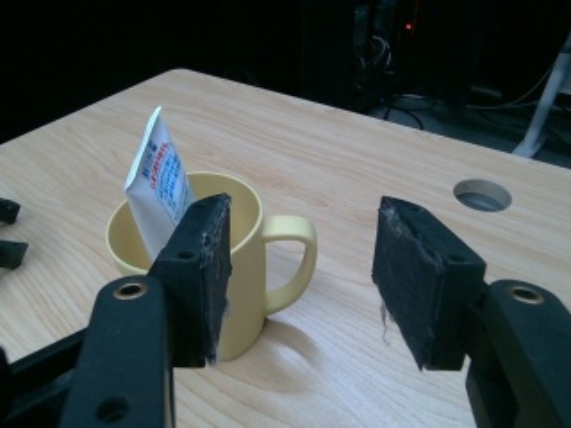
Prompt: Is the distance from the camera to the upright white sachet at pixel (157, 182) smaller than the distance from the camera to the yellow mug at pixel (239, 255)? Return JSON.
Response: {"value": true}

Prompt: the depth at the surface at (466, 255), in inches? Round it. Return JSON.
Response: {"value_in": 3}

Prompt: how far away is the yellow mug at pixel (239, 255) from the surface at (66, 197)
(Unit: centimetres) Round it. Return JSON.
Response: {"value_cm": 30}

